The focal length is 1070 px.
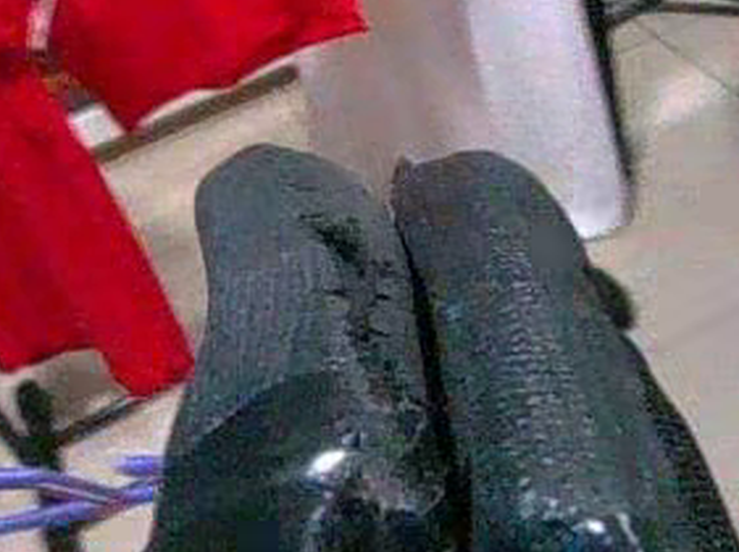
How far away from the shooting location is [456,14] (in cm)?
106.5

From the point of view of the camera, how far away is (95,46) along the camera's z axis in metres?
0.984

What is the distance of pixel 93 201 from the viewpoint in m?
0.930

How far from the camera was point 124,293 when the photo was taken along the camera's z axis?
0.988m

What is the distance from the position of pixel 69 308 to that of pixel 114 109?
20.3 cm

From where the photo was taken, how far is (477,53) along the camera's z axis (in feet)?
3.572

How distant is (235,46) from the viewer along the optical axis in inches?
37.44

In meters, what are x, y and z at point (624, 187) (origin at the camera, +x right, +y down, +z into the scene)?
(0.285, -0.101, 1.191)

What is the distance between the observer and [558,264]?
0.253 feet

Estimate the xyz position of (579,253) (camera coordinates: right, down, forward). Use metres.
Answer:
(0.016, -0.002, 0.082)

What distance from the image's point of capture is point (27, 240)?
3.359 feet

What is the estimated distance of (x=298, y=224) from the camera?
0.076 m

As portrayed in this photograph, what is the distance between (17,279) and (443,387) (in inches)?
42.53

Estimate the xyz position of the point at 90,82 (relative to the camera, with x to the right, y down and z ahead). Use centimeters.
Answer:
(-27.4, -18.9, 100.4)
